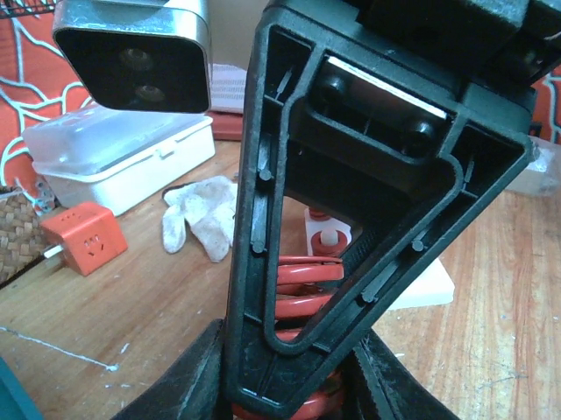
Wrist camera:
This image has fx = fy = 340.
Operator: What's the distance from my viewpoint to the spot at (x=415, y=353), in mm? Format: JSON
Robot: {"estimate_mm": 253}
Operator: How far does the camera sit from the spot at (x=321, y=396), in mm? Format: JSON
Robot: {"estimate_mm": 82}
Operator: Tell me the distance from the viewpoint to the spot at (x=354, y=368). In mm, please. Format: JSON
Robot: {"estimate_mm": 76}
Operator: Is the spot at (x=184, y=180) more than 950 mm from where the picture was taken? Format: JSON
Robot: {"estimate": false}
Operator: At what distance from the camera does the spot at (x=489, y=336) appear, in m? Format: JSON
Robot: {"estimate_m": 0.256}
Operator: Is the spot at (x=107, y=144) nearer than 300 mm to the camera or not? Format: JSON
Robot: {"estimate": false}
